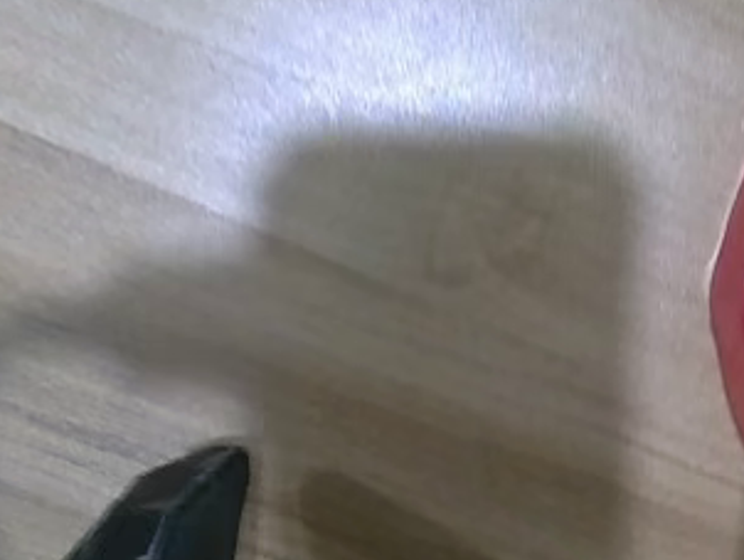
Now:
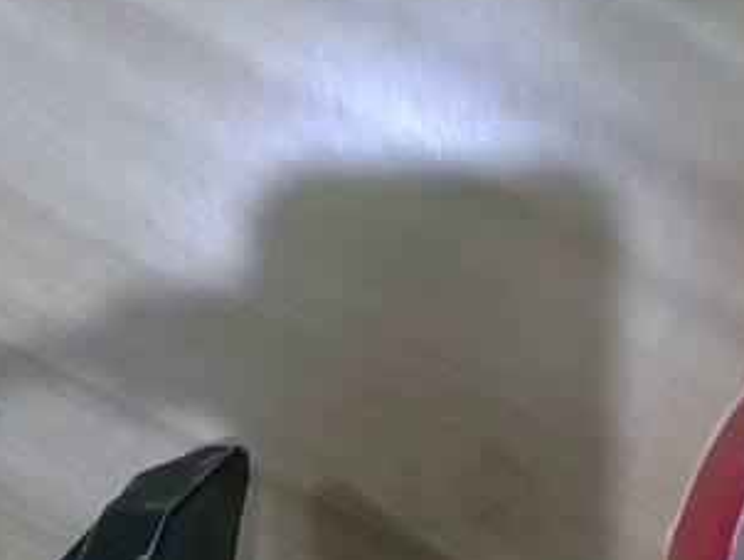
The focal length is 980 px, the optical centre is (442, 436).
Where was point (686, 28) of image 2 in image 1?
out of view
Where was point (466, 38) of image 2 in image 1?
out of view
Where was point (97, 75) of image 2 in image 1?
out of view
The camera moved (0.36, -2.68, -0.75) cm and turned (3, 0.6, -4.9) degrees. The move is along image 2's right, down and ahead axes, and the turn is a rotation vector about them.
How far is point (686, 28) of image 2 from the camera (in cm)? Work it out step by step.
Same point in image 1: out of view, so can't triangulate
Depth ≈ 13.4 cm
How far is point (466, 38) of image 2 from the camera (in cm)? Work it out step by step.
Same point in image 1: out of view, so can't triangulate
Depth ≈ 13.3 cm
